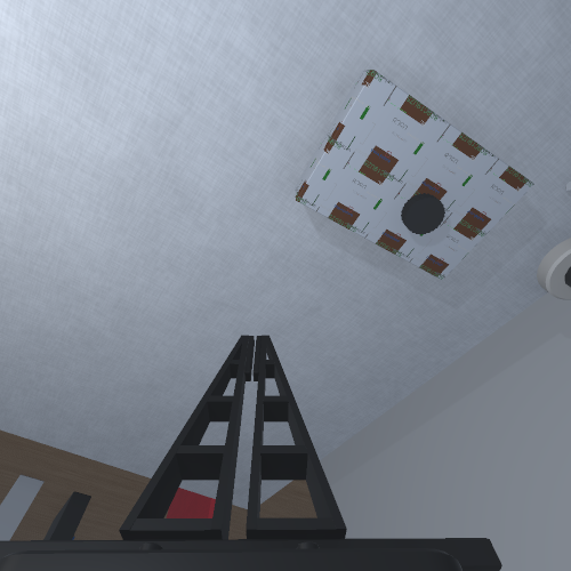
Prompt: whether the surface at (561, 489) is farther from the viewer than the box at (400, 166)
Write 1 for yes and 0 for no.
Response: 1

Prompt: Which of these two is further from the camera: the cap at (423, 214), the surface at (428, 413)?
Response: the surface at (428, 413)

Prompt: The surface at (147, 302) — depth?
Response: 18.1 in

